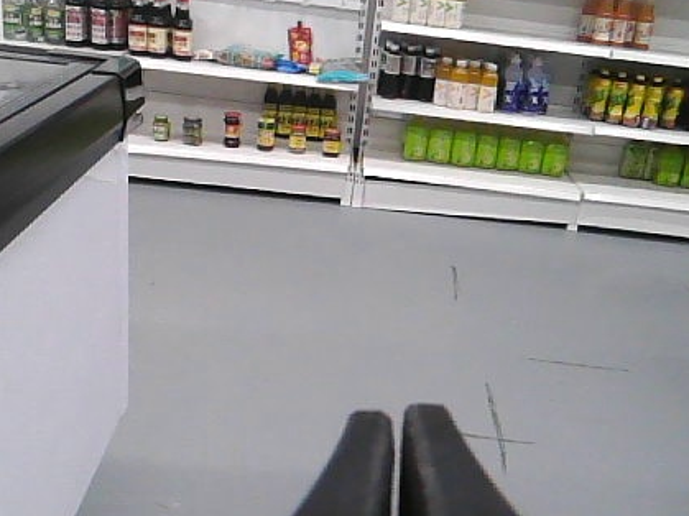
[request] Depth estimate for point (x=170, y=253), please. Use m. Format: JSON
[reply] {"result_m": 2.60}
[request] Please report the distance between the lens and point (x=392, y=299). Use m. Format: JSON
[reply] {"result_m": 2.44}
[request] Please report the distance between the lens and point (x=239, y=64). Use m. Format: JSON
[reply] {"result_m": 3.19}
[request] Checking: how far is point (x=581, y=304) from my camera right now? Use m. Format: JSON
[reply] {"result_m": 2.56}
